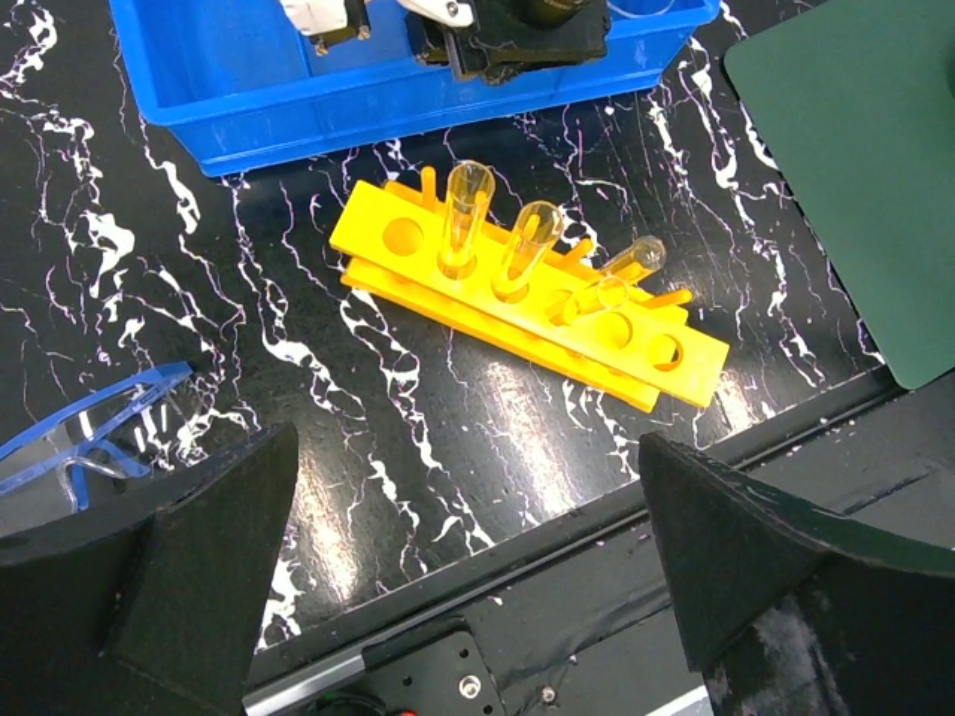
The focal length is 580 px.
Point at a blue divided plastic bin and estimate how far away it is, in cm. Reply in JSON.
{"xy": [224, 73], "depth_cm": 39.8}
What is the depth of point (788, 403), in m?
0.43
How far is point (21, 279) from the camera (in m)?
0.38
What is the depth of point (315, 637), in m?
0.38
